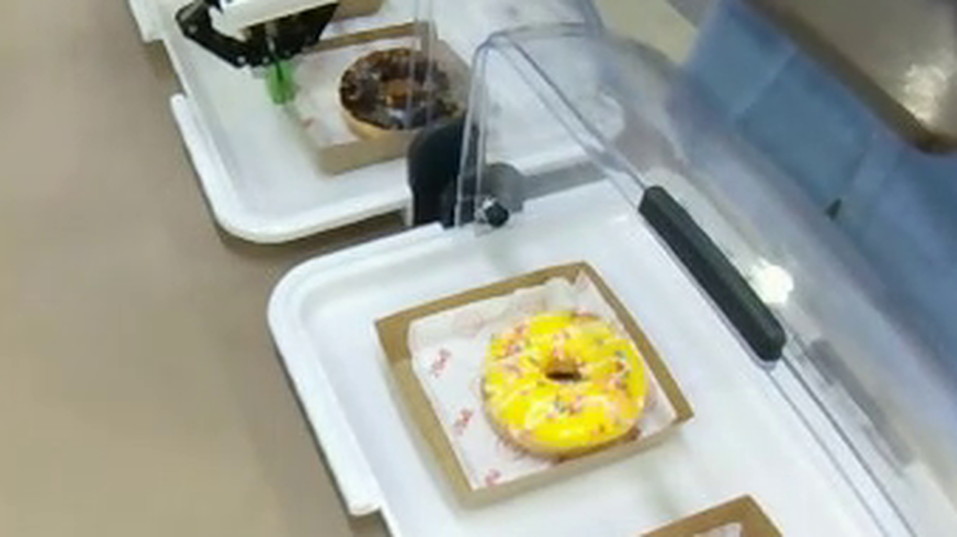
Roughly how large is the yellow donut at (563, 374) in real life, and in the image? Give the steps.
Real size ≈ 9.0 cm
Edges: (484, 384), (645, 384)
Size in pixels = 645 - 484 = 161 px
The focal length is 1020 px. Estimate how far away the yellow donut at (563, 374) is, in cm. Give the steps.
Depth = focal length × real size / size in pixels = 1020 × 9.0 / 161 = 57.0 cm
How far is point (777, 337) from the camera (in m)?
0.35
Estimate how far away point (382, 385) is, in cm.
59.1
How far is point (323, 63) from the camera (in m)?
0.81
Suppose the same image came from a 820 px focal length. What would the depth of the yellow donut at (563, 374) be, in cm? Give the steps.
Depth = focal length × real size / size in pixels = 820 × 9.0 / 161 = 45.8 cm
